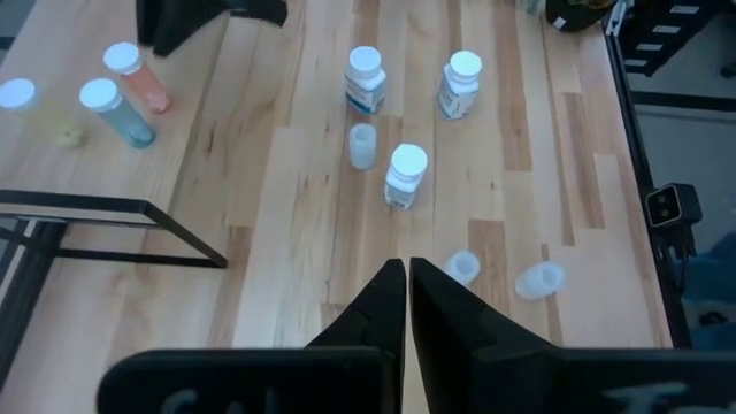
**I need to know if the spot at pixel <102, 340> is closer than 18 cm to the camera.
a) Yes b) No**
b)

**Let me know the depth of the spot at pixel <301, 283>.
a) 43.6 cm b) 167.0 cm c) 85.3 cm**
a)

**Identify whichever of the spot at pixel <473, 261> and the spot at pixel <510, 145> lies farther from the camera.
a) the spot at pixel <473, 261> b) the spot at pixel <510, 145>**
b)

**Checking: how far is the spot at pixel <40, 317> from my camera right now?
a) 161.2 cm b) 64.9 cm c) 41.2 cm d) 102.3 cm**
c)

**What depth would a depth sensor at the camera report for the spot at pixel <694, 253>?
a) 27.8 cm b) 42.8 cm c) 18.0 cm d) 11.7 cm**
b)

